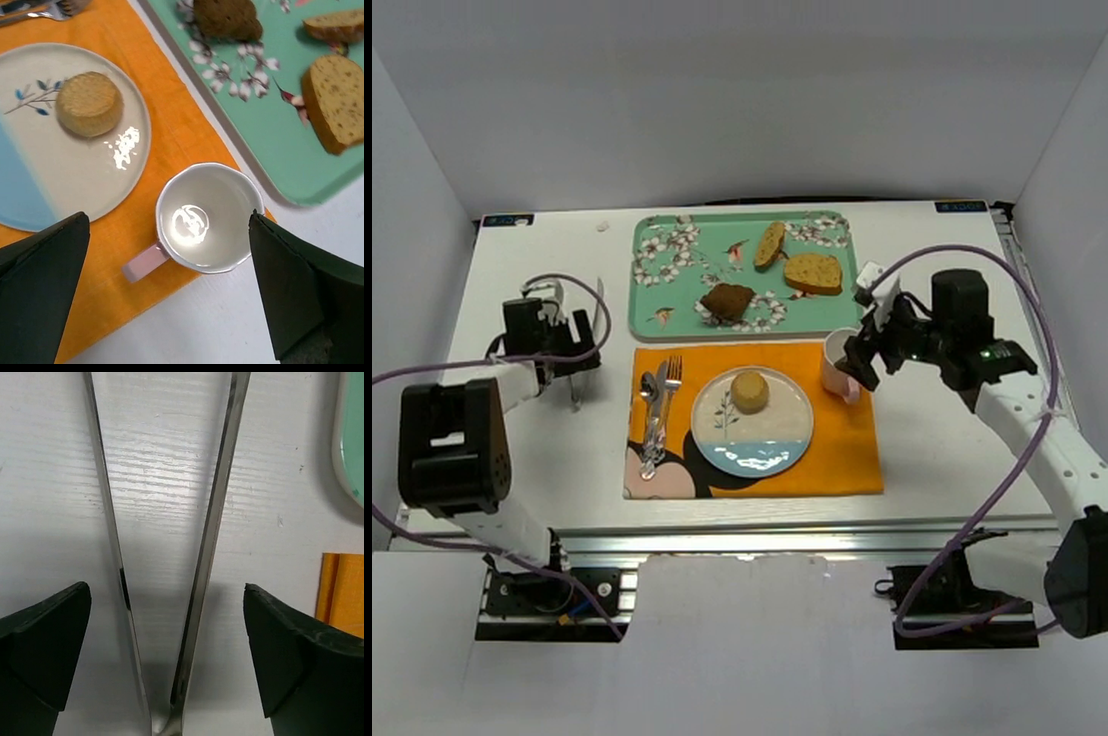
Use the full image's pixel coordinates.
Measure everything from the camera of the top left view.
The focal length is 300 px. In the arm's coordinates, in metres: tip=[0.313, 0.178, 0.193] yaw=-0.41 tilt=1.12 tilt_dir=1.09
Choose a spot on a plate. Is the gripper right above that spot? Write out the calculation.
Plate: pixel (7, 159)
Going straight down, the gripper lands at: (159, 229)
Gap right in the image ≈ -0.153 m
Gap up in the image ≈ 0.077 m
Image right, in the arm's axes = (cos(yaw), sin(yaw)) = (cos(-0.41), sin(-0.41)) = (0.917, -0.399)
Image up, in the arm's axes = (-sin(yaw), cos(yaw)) = (0.399, 0.917)
Move = gap right × image right + gap up × image up = -0.153 × (0.917, -0.399) + 0.077 × (0.399, 0.917) = (-0.110, 0.132) m
Goal = tip + move = (0.313, 0.178) + (-0.110, 0.132) = (0.203, 0.310) m
Distance to move = √((-0.110)² + 0.132²) = 0.172 m
Lined up (within 0.02 m)? 0.172 ≥ 0.02, so no
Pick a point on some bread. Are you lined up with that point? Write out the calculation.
Bread: pixel (88, 103)
Going straight down, the gripper lands at: (159, 229)
Gap right in the image ≈ -0.068 m
Gap up in the image ≈ 0.126 m
Image right, in the arm's axes = (cos(yaw), sin(yaw)) = (cos(-0.41), sin(-0.41)) = (0.917, -0.399)
Image up, in the arm's axes = (-sin(yaw), cos(yaw)) = (0.399, 0.917)
Move = gap right × image right + gap up × image up = -0.068 × (0.917, -0.399) + 0.126 × (0.399, 0.917) = (-0.012, 0.143) m
Goal = tip + move = (0.313, 0.178) + (-0.012, 0.143) = (0.301, 0.321) m
Distance to move = √((-0.012)² + 0.143²) = 0.144 m
Lined up (within 0.02 m)? 0.144 ≥ 0.02, so no
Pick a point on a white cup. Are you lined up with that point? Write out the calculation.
White cup: pixel (208, 190)
Going straight down, the gripper lands at: (159, 229)
Gap right in the image ≈ 0.044 m
Gap up in the image ≈ 0.039 m
Image right, in the arm's axes = (cos(yaw), sin(yaw)) = (cos(-0.41), sin(-0.41)) = (0.917, -0.399)
Image up, in the arm's axes = (-sin(yaw), cos(yaw)) = (0.399, 0.917)
Move = gap right × image right + gap up × image up = 0.044 × (0.917, -0.399) + 0.039 × (0.399, 0.917) = (0.056, 0.018) m
Goal = tip + move = (0.313, 0.178) + (0.056, 0.018) = (0.369, 0.196) m
Distance to move = √(0.056² + 0.018²) = 0.059 m
Lined up (within 0.02 m)? 0.059 ≥ 0.02, so no
